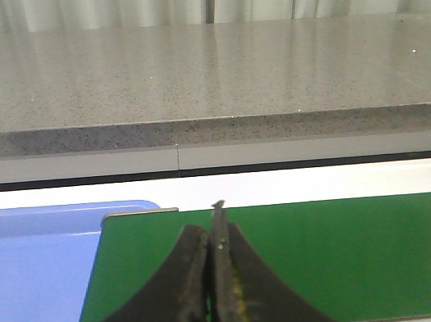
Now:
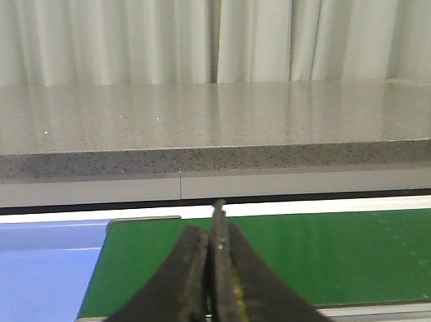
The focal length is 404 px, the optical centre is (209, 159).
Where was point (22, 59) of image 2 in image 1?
[1, 2]
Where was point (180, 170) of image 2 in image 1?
[176, 143]
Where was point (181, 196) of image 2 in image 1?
[178, 166]
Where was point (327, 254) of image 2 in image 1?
[331, 256]
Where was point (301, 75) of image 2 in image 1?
[306, 10]
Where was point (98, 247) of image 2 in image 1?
[96, 236]
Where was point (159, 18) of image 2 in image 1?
out of view
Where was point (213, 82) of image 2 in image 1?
[210, 22]
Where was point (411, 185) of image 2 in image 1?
[418, 149]
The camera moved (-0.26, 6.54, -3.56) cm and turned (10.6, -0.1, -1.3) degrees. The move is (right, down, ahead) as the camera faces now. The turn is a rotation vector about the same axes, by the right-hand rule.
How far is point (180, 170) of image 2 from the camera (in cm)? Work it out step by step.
In image 1: (176, 143)
Lens distortion: small
Without the rotation = (176, 143) rotated by (-10.6, 0.1, 1.3) degrees = (176, 217)
Parallax in y = 217 − 170 = 47 px
Pixels from centre = 217 − 159 = 58 px
Depth = (focal length × move down − pixels from centre × move ahead) ÷ parallax = (404 × 6.54 − 58 × (-3.56)) ÷ 47 = (2642.16 − (-206.48)) ÷ 47 = 2848.64 ÷ 47 = 60.6 cm
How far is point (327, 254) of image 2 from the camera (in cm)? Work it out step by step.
In image 1: (331, 256)
Lens distortion: small
Without the rotation = (331, 256) rotated by (-10.6, 0.1, 1.3) degrees = (337, 343)
Parallax in y = 343 − 254 = 89 px
Pixels from centre = 343 − 159 = 184 px
Depth = (focal length × move down − pixels from centre × move ahead) ÷ parallax = (404 × 6.54 − 184 × (-3.56)) ÷ 89 = (2642.16 − (-655.04)) ÷ 89 = 3297.2 ÷ 89 = 37.0 cm
